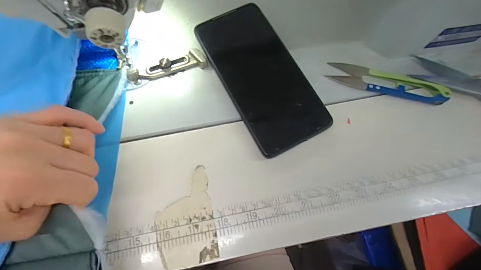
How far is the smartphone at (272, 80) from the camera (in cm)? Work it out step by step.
Edges: (226, 12), (300, 143)
Real size across the view: about 15.4 cm
Apparent size = sqrt((300 - 226)^2 + (143 - 12)^2) = 150 px
Focal length: about 260 px
Depth = focal length * real size / apparent size = 260 * 15.4 / 150 = 26.7 cm
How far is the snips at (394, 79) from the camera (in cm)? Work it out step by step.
Edges: (327, 64), (450, 89)
Real size across the view: about 12.9 cm
Apparent size = sqrt((450 - 327)^2 + (89 - 64)^2) = 126 px
Depth = focal length * real size / apparent size = 260 * 12.9 / 126 = 26.6 cm
